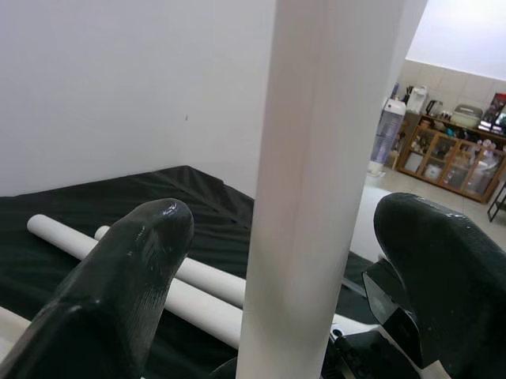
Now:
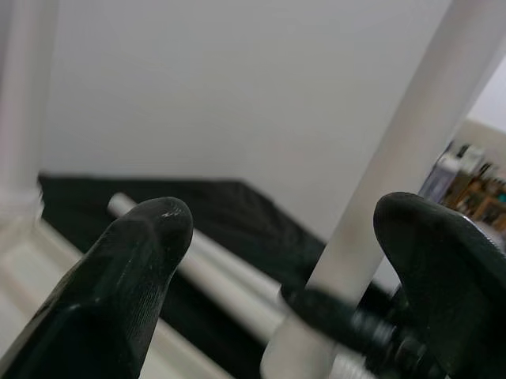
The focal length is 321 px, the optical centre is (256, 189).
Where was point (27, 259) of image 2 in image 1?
out of view
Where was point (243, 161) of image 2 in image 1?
[182, 146]
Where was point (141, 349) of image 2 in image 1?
on the gripper
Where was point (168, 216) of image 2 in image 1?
on the gripper
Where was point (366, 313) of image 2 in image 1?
moved
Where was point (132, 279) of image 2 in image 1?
on the gripper
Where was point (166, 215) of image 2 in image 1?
on the gripper
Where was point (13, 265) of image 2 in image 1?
out of view
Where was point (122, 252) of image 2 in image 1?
on the gripper
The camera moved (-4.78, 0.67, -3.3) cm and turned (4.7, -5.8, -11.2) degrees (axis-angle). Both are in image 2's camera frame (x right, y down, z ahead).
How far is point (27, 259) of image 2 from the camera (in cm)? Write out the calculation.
Match in image 1: out of view, so can't triangulate
Estimated depth ≈ 31.3 cm
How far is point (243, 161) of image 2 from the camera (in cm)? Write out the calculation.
Match in image 1: (182, 146)
Lens distortion: small
With the camera's turn undone = (182, 146) rotated by (-4.7, 5.8, 11.2) degrees = (223, 163)
Shift in x = 223 − 243 = -20 px
Pixels from centre = 223 − 256 = -33 px
Depth = (focal length × move right − pixels from centre × move ahead) ÷ shift = (321 × (-4.78) − (-33) × (-3.3)) ÷ (-20) = (-1534.38 − 108.9) ÷ (-20) = -1643.28 ÷ (-20) = 82.2 cm
